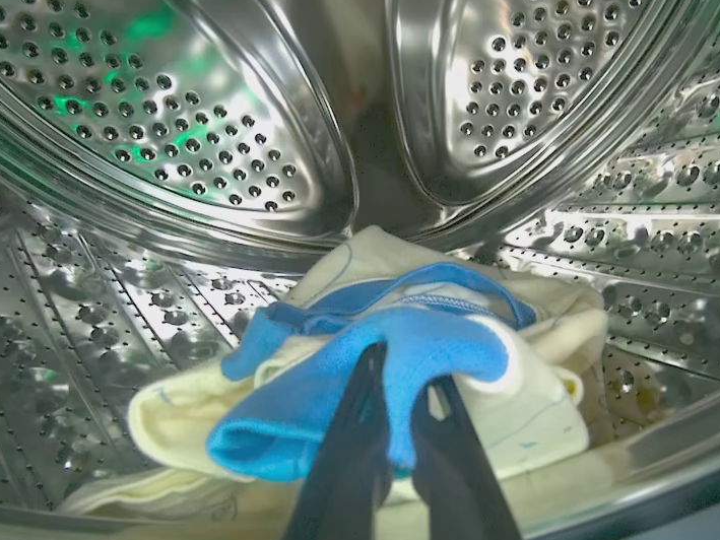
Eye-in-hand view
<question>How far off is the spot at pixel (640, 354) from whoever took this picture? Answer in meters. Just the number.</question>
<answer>0.251</answer>
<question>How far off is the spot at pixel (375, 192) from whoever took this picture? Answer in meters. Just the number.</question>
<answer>0.371</answer>
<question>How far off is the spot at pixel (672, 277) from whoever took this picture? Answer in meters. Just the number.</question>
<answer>0.258</answer>
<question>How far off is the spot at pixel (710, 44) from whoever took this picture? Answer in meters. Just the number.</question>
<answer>0.274</answer>
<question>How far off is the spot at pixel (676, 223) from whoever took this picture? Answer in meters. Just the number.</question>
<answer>0.268</answer>
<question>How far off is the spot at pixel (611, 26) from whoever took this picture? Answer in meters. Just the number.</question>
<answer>0.298</answer>
